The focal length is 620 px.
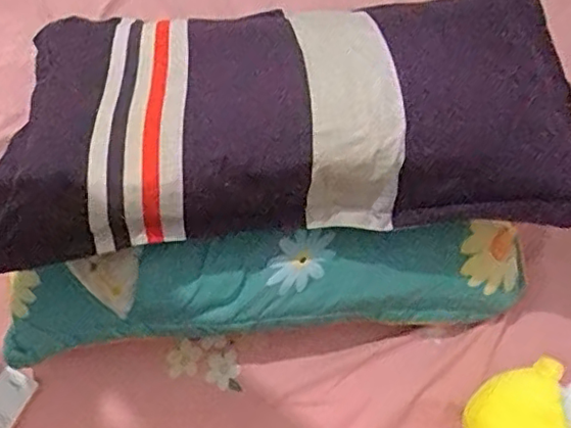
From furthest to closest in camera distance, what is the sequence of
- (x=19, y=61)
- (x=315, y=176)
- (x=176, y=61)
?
(x=19, y=61)
(x=176, y=61)
(x=315, y=176)

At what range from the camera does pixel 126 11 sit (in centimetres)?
89.7

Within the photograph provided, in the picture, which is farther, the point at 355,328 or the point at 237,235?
the point at 355,328

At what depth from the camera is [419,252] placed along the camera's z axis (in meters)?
0.742

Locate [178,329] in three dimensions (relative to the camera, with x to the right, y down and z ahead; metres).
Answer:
(-0.128, 0.138, 0.725)

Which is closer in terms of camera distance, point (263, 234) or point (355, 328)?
point (263, 234)

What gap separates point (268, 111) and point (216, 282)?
20.4 centimetres

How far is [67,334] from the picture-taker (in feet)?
2.360

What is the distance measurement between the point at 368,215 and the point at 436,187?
3.55 inches

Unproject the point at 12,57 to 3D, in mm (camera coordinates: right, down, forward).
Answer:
(-394, -225, 885)

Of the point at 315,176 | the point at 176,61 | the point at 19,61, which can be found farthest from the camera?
the point at 19,61

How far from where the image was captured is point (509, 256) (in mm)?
775

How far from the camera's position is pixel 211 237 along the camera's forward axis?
695mm

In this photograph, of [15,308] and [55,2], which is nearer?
[15,308]

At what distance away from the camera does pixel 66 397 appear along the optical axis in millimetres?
767

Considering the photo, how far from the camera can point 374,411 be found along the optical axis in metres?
0.777

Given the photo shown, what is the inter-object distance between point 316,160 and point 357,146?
46mm

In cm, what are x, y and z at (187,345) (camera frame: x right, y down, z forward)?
(-12.9, 17.3, 79.8)

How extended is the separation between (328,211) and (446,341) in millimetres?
250

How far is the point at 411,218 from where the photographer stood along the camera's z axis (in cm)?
71.2

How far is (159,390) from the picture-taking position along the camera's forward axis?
2.565 feet

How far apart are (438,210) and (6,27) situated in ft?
2.220

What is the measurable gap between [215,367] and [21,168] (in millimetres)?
342
